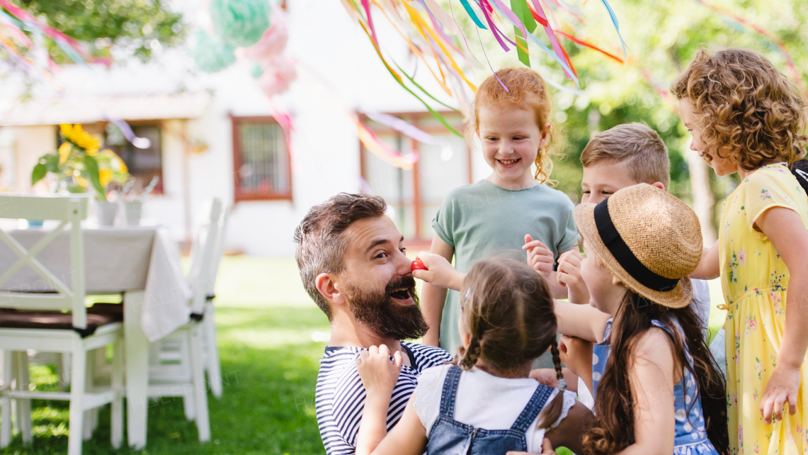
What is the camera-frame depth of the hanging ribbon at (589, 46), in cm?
177.7
